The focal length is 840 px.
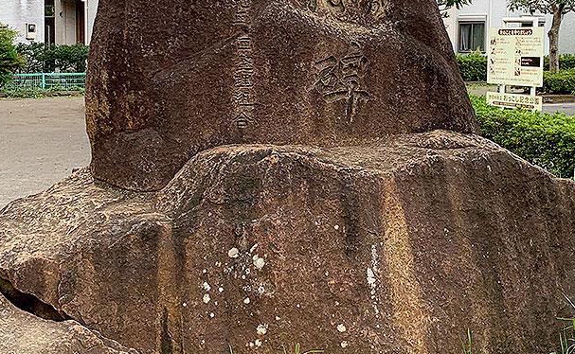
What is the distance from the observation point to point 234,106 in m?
4.35

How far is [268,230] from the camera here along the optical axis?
3.84 m

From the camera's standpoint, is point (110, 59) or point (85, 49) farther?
point (85, 49)

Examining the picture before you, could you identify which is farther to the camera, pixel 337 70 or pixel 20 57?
pixel 20 57

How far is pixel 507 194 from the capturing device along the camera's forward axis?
4201mm

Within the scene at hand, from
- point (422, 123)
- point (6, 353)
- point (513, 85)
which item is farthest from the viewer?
point (513, 85)

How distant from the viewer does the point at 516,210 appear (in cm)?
422

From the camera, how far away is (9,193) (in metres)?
9.68

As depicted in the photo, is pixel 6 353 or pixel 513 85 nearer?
pixel 6 353

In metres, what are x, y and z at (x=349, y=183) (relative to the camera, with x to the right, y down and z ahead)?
(0.29, 0.02, 3.95)

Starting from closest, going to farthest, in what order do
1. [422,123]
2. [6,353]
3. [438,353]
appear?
1. [6,353]
2. [438,353]
3. [422,123]

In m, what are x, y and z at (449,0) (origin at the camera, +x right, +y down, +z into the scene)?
(2.10, -2.29, 10.67)

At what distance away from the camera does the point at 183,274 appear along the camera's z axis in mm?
3812

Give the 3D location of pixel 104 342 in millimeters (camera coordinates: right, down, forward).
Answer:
(-753, 672, 3548)

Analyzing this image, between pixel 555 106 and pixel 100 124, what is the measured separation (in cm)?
1983

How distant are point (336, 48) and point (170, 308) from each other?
5.32ft

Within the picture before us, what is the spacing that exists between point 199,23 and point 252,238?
4.01 feet

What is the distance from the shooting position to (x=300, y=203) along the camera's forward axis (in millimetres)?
3884

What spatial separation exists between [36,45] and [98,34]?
22668 mm

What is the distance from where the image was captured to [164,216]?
3.89m

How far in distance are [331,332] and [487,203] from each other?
3.29 ft

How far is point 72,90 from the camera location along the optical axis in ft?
84.2

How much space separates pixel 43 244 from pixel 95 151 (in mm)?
796
